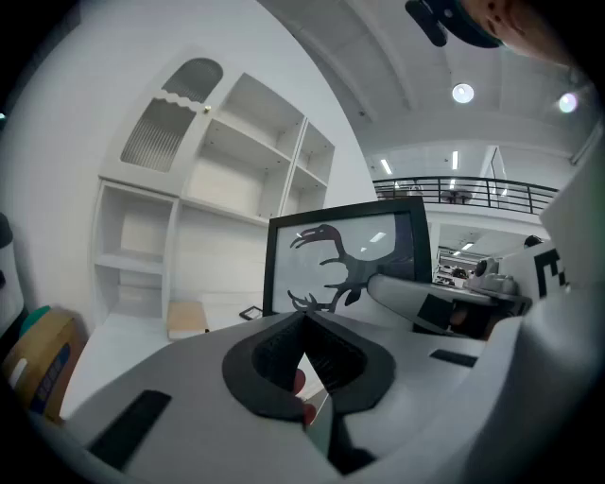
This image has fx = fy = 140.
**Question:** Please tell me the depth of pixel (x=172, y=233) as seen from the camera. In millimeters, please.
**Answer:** It's roughly 380 millimeters from the lens.

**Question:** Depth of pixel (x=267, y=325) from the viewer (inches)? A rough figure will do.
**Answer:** 3 inches from the camera.

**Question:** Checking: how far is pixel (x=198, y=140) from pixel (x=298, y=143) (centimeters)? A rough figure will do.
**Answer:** ~47 centimeters

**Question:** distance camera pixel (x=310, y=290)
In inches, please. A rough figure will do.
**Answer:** Around 7 inches.

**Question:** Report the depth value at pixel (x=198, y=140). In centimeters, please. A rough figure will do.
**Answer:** Pixel (x=198, y=140) sits about 36 centimeters away.

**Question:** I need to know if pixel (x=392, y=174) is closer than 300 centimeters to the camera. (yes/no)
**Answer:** no

